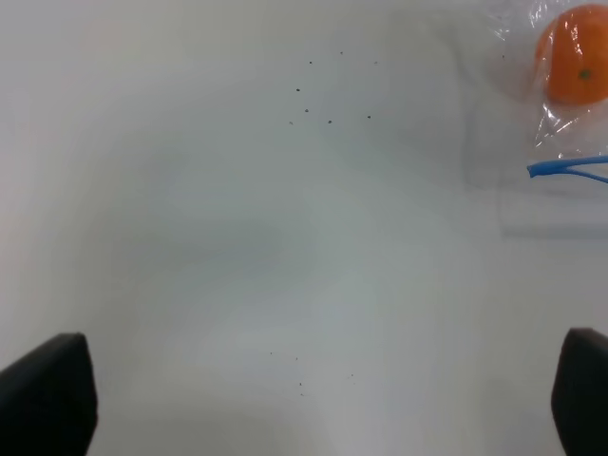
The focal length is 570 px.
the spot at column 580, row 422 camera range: 11 cm
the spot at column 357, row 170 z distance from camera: 46 cm
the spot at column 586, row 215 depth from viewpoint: 45 cm
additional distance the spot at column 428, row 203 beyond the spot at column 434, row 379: 8 cm
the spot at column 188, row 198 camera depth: 44 cm
